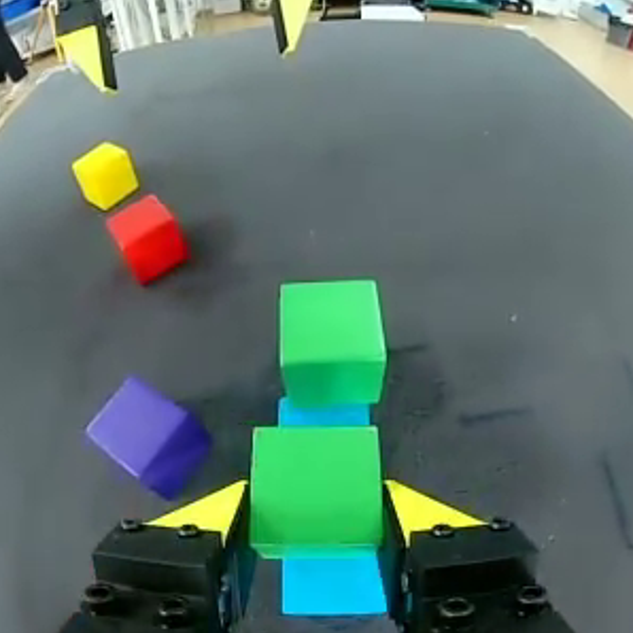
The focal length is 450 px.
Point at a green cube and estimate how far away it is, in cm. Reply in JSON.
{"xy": [330, 319], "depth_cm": 13.2}
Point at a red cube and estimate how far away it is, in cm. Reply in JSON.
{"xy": [145, 232], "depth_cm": 20.4}
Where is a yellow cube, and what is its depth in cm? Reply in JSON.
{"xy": [103, 170], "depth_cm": 24.8}
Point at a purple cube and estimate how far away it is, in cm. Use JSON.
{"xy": [145, 434], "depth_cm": 14.2}
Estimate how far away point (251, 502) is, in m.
0.092
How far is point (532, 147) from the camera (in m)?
0.295
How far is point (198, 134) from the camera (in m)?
0.311
